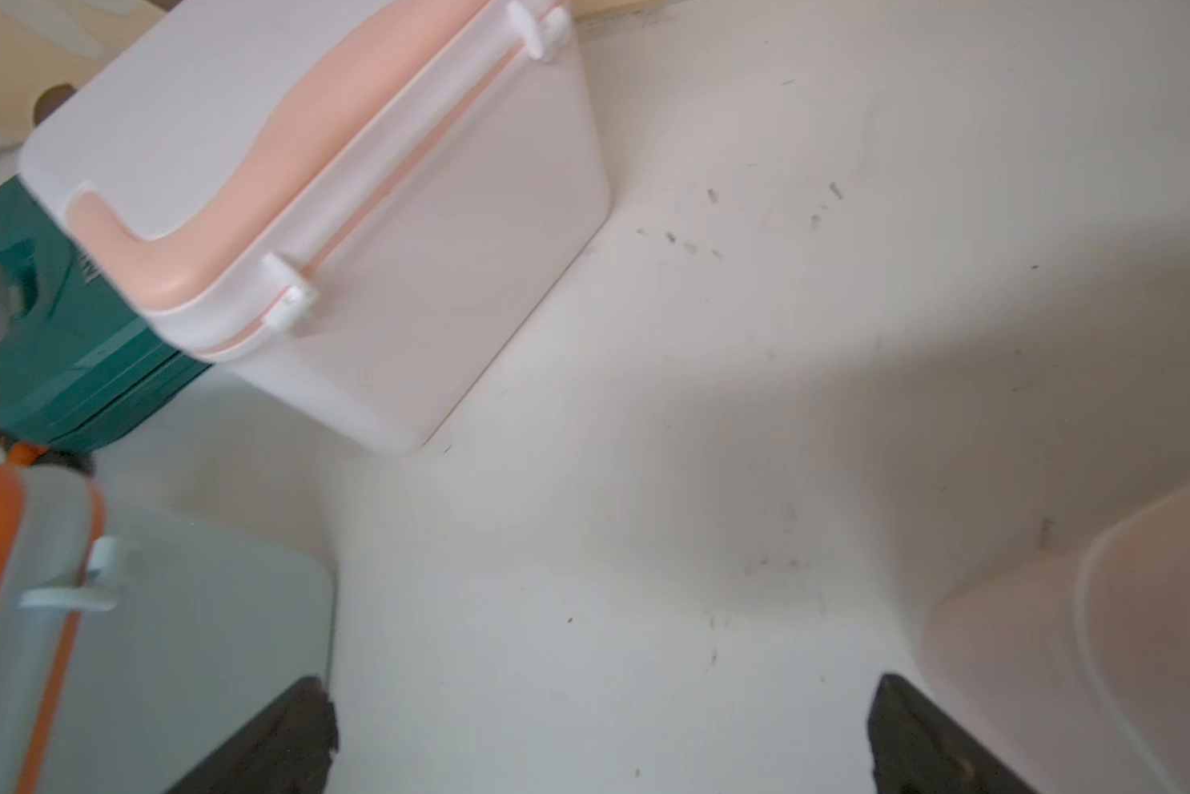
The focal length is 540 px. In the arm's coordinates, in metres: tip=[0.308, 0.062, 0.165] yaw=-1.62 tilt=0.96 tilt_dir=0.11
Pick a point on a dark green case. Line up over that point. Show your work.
Dark green case: at (84, 367)
Spot straight below the gripper: (672, 706)
Gap right in the image ≈ -0.336 m
Gap up in the image ≈ 0.165 m
Image right, in the arm's axes = (cos(yaw), sin(yaw)) = (cos(-1.62), sin(-1.62)) = (-0.049, -0.999)
Image up, in the arm's axes = (-sin(yaw), cos(yaw)) = (0.999, -0.049)
Move = gap right · image right + gap up · image up = -0.336 · (-0.049, -0.999) + 0.165 · (0.999, -0.049) = (0.181, 0.328) m
New position = tip + move = (0.308, 0.062) + (0.181, 0.328) = (0.489, 0.390) m
Distance to move = √(0.181² + 0.328²) = 0.375 m
Lined up already (within 0.02 m)? 0.375 ≥ 0.02, so no
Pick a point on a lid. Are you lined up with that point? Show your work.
Lid: at (212, 120)
Spot straight below the gripper: (672, 706)
Gap right in the image ≈ -0.153 m
Gap up in the image ≈ 0.189 m
Image right, in the arm's axes = (cos(yaw), sin(yaw)) = (cos(-1.62), sin(-1.62)) = (-0.049, -0.999)
Image up, in the arm's axes = (-sin(yaw), cos(yaw)) = (0.999, -0.049)
Move = gap right · image right + gap up · image up = -0.153 · (-0.049, -0.999) + 0.189 · (0.999, -0.049) = (0.196, 0.144) m
New position = tip + move = (0.308, 0.062) + (0.196, 0.144) = (0.504, 0.206) m
Distance to move = √(0.196² + 0.144²) = 0.243 m
Lined up (within 0.02 m)? 0.243 ≥ 0.02, so no
